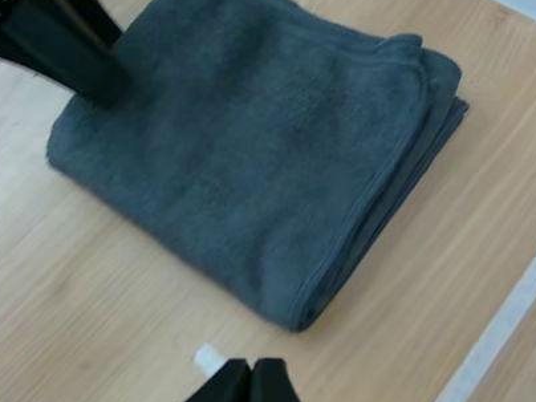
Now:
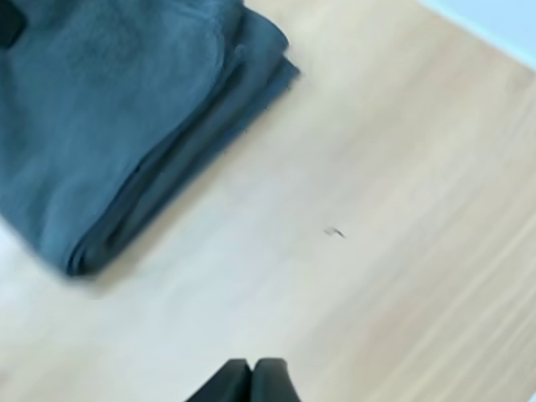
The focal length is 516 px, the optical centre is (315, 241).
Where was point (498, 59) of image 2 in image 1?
[478, 1]
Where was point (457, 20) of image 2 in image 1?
out of view
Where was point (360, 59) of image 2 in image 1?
[363, 5]
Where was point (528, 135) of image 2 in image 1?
[510, 59]
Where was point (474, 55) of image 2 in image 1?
out of view
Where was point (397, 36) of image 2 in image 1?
out of view
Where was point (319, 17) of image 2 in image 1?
out of view
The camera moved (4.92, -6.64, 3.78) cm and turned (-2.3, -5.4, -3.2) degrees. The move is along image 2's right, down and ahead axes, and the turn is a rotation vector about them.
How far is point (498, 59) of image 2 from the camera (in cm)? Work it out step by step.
Same point in image 1: (478, 1)
Lens distortion: small
Without the rotation = (478, 1) rotated by (2.3, 5.4, 3.2) degrees = (552, -23)
Disparity in y = -23 − 59 = -82 px
Pixels from centre = -23 − 241 = -264 px
Depth = (focal length × move down − pixels from centre × move ahead) / disparity = (516 × (-6.64) − (-264) × 3.78) / (-82) = (-3426.24 − (-997.92)) / (-82) = -2428.32 / (-82) = 29.6 cm
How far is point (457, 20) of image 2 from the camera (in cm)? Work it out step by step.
Same point in image 1: out of view, so can't triangulate
Depth ≈ 30.5 cm
